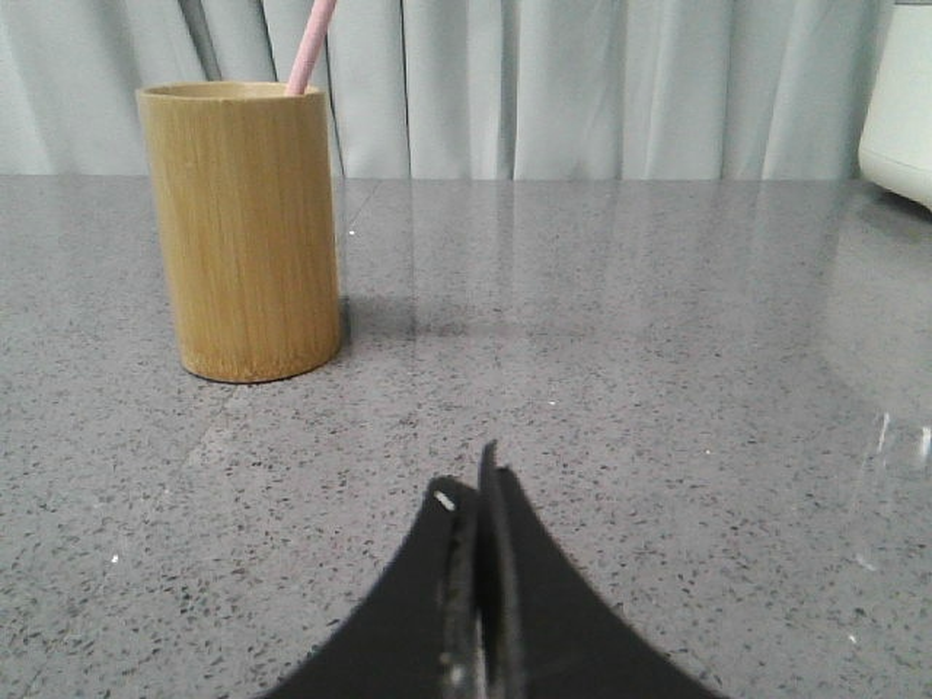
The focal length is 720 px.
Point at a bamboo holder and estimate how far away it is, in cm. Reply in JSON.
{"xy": [238, 149], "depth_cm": 30.0}
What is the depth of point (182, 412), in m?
0.320
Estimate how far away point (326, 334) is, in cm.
36.0
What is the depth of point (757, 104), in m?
0.716
